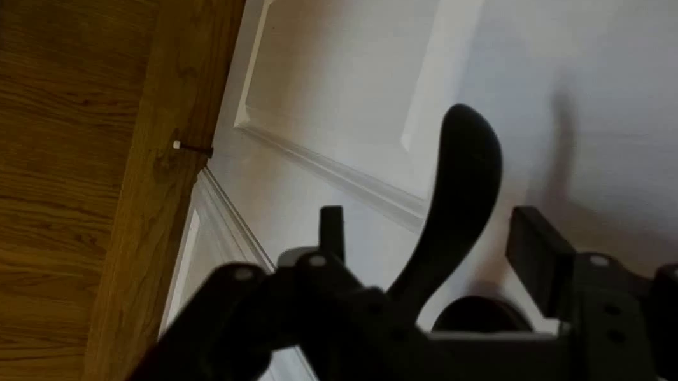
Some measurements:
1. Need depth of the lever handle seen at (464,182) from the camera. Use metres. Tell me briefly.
The lever handle seen at (464,182) has a depth from the camera of 0.173 m.
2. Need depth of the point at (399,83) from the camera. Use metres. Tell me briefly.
The point at (399,83) has a depth from the camera of 0.321 m.
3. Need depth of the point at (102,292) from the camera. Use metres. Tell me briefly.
The point at (102,292) has a depth from the camera of 1.020 m.
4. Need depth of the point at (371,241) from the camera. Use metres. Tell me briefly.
The point at (371,241) has a depth from the camera of 0.309 m.
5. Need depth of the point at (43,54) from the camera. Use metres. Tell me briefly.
The point at (43,54) has a depth from the camera of 0.893 m.
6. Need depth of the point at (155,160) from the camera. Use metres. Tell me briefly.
The point at (155,160) has a depth from the camera of 1.008 m.
